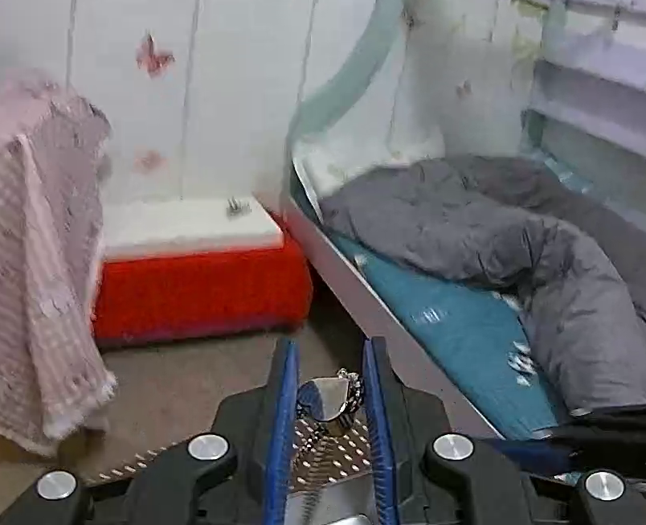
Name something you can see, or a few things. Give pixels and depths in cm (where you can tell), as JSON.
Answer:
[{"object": "bunk bed", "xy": [429, 309], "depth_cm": 117.6}, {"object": "silver chain necklace", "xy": [328, 403]}]

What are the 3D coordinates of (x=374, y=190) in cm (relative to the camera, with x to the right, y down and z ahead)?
(16.0, -22.6, 153.9)

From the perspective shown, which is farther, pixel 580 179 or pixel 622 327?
pixel 580 179

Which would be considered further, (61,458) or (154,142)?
(154,142)

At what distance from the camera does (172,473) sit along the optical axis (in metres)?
0.071

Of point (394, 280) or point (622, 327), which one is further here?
point (394, 280)

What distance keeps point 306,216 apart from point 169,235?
1.513 ft

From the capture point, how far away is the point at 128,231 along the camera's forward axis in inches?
55.41

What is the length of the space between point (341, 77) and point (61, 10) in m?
0.970

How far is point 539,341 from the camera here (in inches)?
40.08

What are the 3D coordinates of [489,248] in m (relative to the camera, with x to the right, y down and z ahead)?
(0.432, -0.035, 1.241)

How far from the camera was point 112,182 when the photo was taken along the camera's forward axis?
152.7 centimetres

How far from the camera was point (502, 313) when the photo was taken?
47.06 inches

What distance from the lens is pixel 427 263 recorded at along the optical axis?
1.312 meters

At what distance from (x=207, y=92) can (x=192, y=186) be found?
33.0cm

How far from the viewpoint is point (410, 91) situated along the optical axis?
1.798m

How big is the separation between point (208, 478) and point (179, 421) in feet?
4.386

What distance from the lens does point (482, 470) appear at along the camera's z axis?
70 mm
